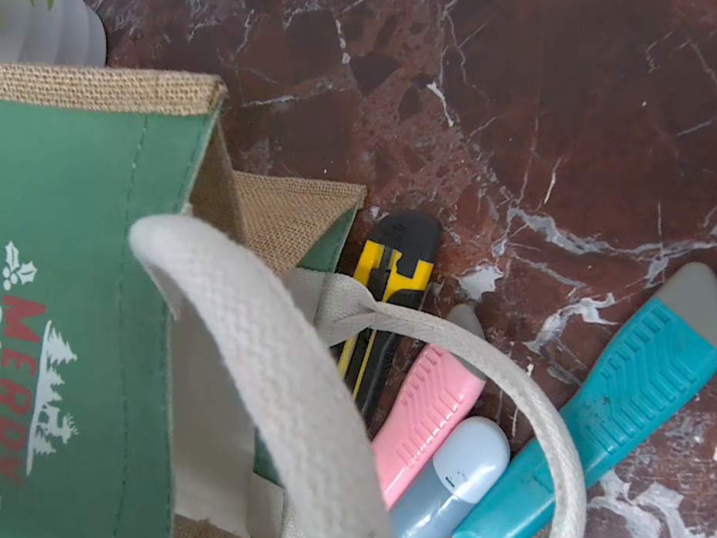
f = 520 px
**What is the Euclidean distance between the spot at (323,169) and the spot at (180,168)? Answer in cm.**
12.9 centimeters

**Give me the depth of the spot at (93,261). Answer in cm.**
19.8 centimeters

**Report the depth value at the spot at (309,414). Answer in cm.**
7.7 centimeters

**What's the camera depth reading for the spot at (330,32)? Answer in cm.**
32.0 centimeters

**How far apart, point to point, are the spot at (309,414) and the spot at (666,21)? Answer in cm.**
23.7 centimeters

**what is distance between the spot at (93,261) and the spot at (330,32)
Answer in cm.**
19.6 centimeters

**Could you check if the spot at (666,21) is closer to the camera than 55 centimeters? Return a boolean.**
true

